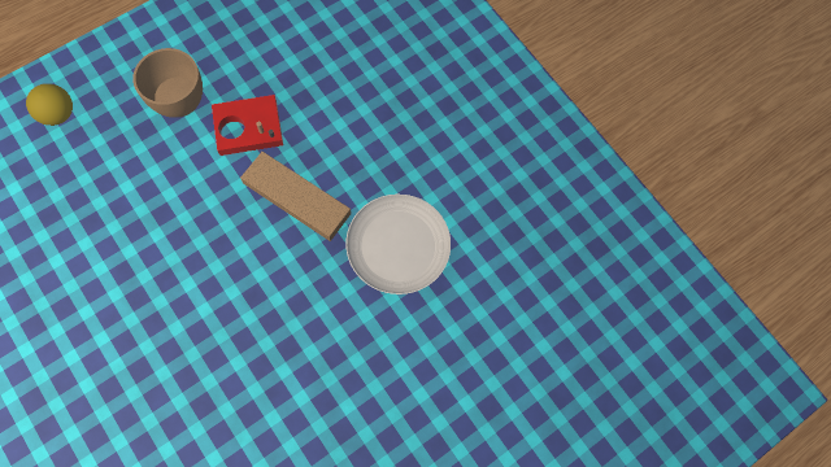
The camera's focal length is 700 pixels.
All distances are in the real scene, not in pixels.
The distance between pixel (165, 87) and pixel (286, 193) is 0.292m.
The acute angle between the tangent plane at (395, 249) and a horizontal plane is 0°.
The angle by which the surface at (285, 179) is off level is 0°.
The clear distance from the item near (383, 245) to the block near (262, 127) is 0.175m.
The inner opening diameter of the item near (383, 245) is 0.161m.
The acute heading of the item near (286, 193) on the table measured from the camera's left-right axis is 34°.
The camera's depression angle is 72°.
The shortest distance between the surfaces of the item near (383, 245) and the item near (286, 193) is 0.011m.
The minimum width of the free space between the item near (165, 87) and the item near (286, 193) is 0.137m.
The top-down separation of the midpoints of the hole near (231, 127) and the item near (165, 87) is 0.118m.
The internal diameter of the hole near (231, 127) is 0.042m.
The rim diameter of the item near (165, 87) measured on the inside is 0.094m.
